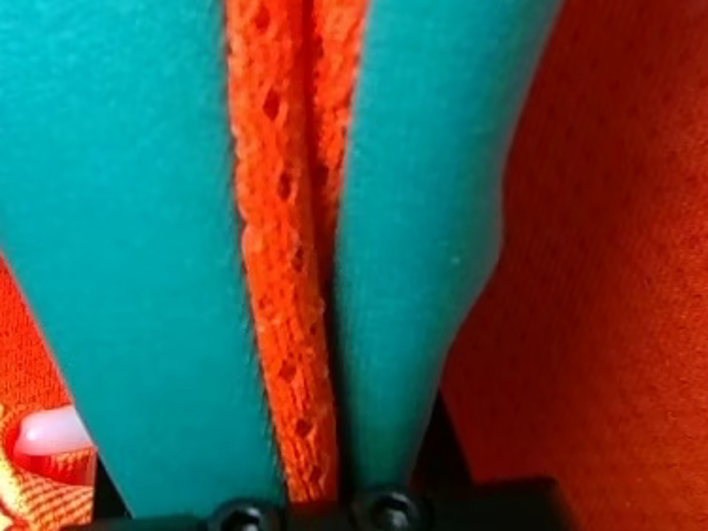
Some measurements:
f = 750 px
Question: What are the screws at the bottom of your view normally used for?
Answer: Fastening parts together

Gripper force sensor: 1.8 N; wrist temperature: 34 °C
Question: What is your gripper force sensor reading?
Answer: 1.8 N

Question: Range to the point at x=355, y=188? Roughly is fine.
Answer: roughly 7 centimetres

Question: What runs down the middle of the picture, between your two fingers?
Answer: Orange-red knitted fabric

Question: Find the distance between the teal strap at x=48, y=125 and the camera. Roughly is fine.
Answer: roughly 6 centimetres

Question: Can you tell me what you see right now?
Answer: I see my two teal gripper fingers with folded orange-red knitted fabric between them, more red-orange material around them, and a smooth pale pink object at the lower left.

